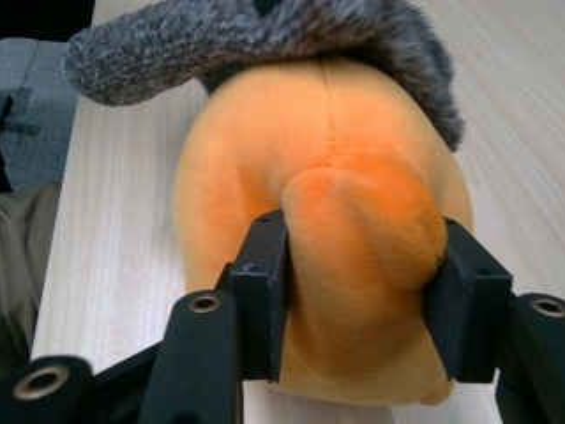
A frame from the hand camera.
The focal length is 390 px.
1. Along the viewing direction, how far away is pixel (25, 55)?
approximately 1465 millimeters
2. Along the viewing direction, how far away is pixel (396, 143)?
approximately 85 millimeters
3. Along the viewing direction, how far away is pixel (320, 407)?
approximately 165 millimeters
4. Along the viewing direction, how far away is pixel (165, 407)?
approximately 47 millimeters
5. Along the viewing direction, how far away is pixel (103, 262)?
approximately 208 millimeters
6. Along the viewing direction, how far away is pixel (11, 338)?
approximately 293 millimeters
